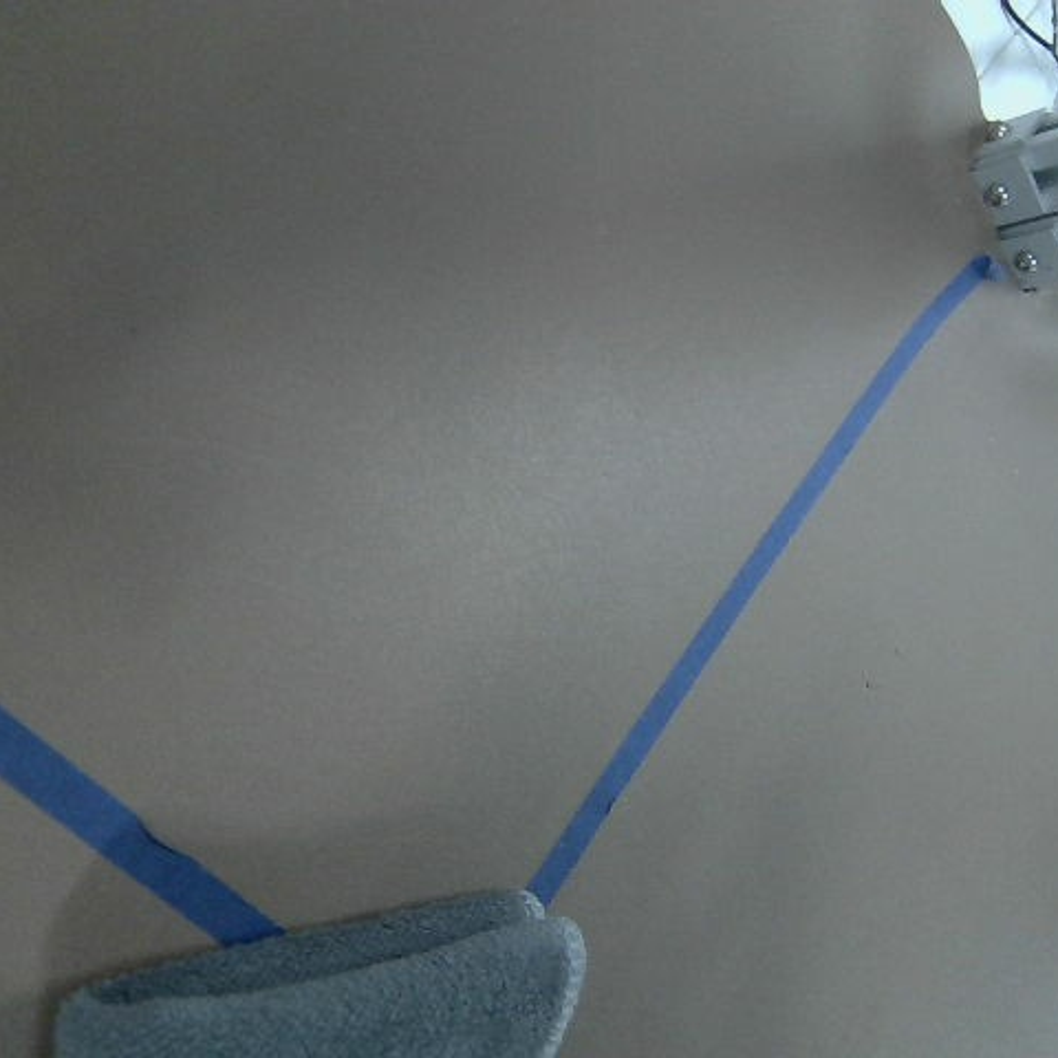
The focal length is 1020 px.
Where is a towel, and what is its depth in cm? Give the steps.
Position in the image: (470, 975)
Edges: (131, 975), (583, 975)
Size in the image = 583 - 131 = 452 px
True size ~ 11.6 cm
Distance = focal length * true size / size in the image = 1020 * 11.6 / 452 = 26.2 cm
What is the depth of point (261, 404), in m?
0.239
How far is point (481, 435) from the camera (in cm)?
27.7
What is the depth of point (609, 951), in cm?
30.2
